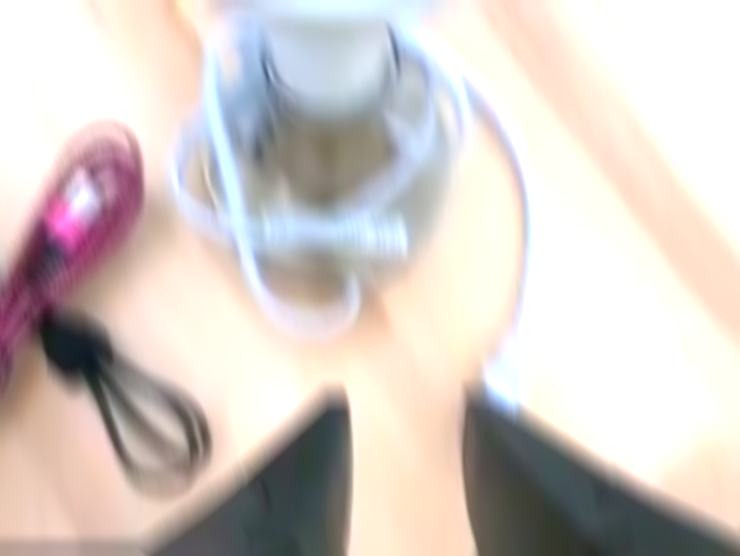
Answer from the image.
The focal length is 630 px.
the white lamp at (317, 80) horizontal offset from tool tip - 21 mm left.
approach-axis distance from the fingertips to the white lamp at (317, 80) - 84 mm.
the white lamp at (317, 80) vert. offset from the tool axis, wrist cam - 56 mm up.
